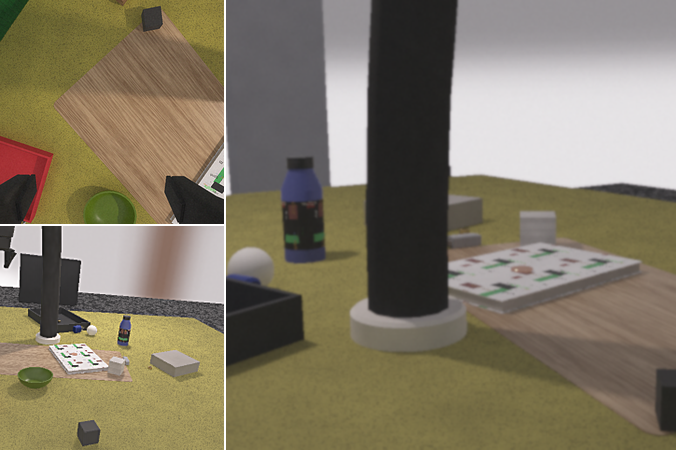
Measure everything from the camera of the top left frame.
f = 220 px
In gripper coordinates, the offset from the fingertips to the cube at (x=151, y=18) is 7.4 cm right, 10.5 cm up and 27.0 cm forward.
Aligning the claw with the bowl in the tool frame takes 1.6 cm right and 22.8 cm down.
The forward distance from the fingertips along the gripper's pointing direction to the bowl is 24.3 cm.
